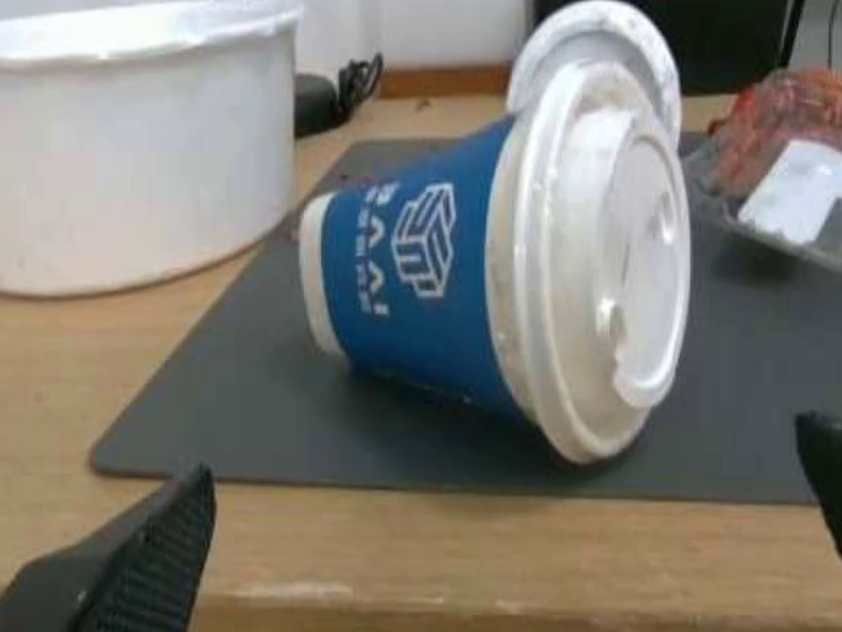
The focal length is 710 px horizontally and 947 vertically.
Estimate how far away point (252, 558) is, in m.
0.206
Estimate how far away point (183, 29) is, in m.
0.501
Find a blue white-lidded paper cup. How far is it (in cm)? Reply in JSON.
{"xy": [508, 274], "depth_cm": 18.8}
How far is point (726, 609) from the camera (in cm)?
18.0
